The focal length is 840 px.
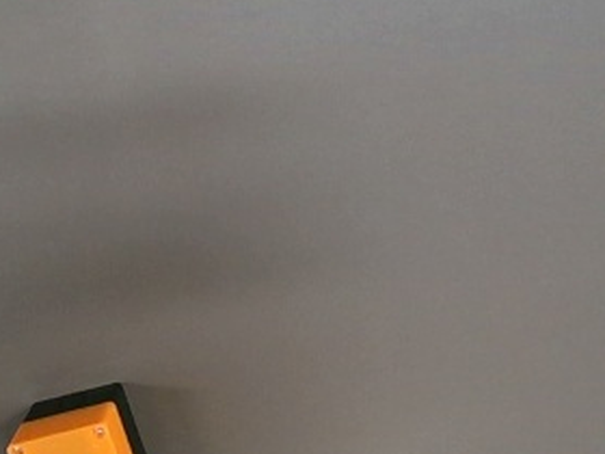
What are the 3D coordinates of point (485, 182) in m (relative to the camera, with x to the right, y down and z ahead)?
(0.128, -0.031, 0.588)

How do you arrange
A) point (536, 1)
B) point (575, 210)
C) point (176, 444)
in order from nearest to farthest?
point (536, 1) < point (575, 210) < point (176, 444)

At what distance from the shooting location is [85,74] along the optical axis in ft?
1.85

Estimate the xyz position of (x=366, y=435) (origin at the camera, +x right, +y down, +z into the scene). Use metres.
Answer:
(0.049, 0.159, 0.641)

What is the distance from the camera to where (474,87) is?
22.45 inches

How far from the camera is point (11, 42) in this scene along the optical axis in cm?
55.6

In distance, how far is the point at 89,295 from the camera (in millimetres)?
605

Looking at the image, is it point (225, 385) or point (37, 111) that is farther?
point (225, 385)

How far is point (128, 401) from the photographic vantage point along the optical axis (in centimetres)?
62.8

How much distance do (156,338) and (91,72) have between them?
0.20 metres

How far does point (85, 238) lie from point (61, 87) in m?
0.11

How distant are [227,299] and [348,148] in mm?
140

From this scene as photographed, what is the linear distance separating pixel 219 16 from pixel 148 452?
0.33 metres

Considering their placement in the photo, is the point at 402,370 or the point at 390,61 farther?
the point at 402,370

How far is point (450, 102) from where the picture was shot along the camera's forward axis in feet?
1.88

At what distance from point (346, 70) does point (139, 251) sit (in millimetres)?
194

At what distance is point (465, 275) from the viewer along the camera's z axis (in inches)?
23.90

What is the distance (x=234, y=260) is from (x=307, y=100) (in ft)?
0.41

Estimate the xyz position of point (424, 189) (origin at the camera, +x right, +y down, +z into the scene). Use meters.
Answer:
(0.086, -0.027, 0.589)

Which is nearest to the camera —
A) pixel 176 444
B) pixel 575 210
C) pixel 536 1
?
pixel 536 1

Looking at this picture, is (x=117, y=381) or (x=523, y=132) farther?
(x=117, y=381)

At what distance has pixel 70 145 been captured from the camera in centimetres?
57.6

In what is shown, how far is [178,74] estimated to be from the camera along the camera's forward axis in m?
0.56
